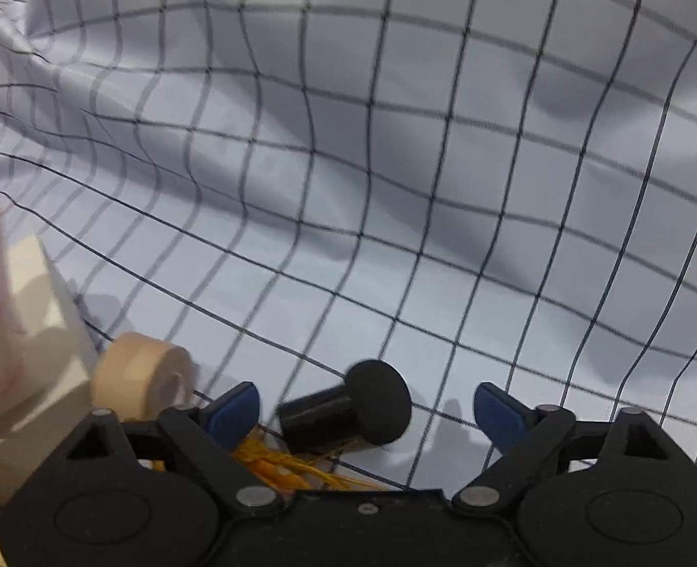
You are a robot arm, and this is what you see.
[request] i need the depth for the spot at pixel <361, 254>
(in cm) Round it. Number only.
[reply] 21
[request] Given 8.2 centimetres, is the spot at pixel <143, 21> nearer the camera than that?
[reply] no
[request] is the spot at pixel <613, 91> closer than 9.5 centimetres to the camera
[reply] no
[request] Find the real distance, not the image one, between the spot at pixel <143, 21> and the spot at pixel <252, 309>. (in cm) Round it. Number only.
[reply] 18
[request] Find the depth of the spot at pixel <387, 456>. (in cm) Round it. Number only.
[reply] 16
[request] From where the camera stands, is the spot at pixel <252, 309> or the spot at pixel <658, 249> closer?
[reply] spot at pixel <658, 249>
[request] Please tell me the depth of the spot at pixel <253, 360> as seen from the camera. (in cm) Round it. Number only.
[reply] 18
